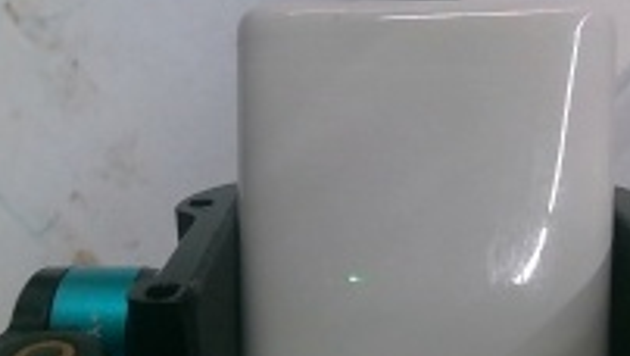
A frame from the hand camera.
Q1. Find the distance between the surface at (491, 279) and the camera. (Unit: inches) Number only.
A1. 3.5

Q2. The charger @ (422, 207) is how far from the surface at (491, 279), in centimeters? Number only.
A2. 1.3

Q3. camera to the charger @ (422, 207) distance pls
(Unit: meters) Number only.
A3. 0.091

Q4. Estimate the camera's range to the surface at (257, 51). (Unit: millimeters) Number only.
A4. 95

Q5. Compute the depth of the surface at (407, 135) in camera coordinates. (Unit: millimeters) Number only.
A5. 91

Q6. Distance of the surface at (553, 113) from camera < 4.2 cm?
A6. no

